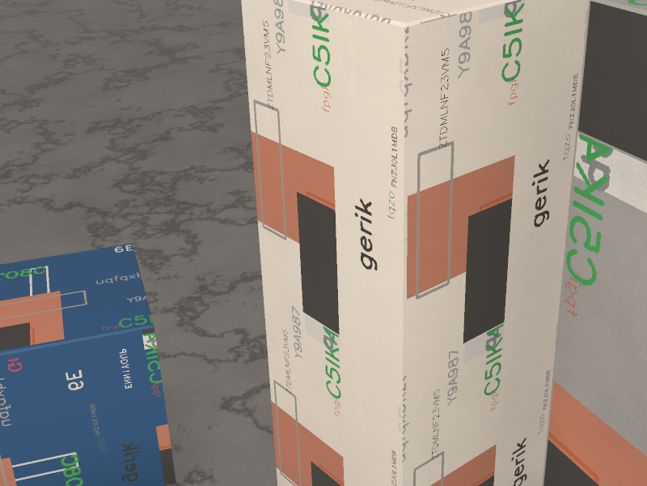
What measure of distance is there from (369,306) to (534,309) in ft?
0.202

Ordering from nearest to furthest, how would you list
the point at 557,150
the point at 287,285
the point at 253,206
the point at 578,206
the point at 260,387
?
the point at 578,206 → the point at 557,150 → the point at 287,285 → the point at 260,387 → the point at 253,206

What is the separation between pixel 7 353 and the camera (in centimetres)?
32.8

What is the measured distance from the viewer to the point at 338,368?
28.4 centimetres

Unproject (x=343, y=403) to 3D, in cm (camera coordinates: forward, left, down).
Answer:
(28.9, -0.6, 5.1)

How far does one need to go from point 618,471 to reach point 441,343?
59 millimetres

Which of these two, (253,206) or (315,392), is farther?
(253,206)

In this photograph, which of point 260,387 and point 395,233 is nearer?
point 395,233

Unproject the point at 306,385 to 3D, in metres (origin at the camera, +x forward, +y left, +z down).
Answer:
(0.304, 0.006, 0.048)

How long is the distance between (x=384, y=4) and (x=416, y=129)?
3.4cm

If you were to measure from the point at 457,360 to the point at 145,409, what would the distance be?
0.141 metres

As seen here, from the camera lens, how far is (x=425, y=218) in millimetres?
241

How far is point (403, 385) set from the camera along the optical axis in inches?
10.21

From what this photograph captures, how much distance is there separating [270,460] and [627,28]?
0.247 m

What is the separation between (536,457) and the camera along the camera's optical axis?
0.323 m

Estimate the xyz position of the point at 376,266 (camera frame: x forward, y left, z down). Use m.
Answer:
(0.251, -0.015, 0.007)

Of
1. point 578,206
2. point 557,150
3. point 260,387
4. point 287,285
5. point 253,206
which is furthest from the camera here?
point 253,206

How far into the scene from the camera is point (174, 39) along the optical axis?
40.92 inches

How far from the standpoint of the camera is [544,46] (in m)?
0.248

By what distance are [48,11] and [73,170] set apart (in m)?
0.587

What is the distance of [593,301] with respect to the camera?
0.237m

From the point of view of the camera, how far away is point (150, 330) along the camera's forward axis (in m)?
0.341

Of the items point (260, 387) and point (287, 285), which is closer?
point (287, 285)
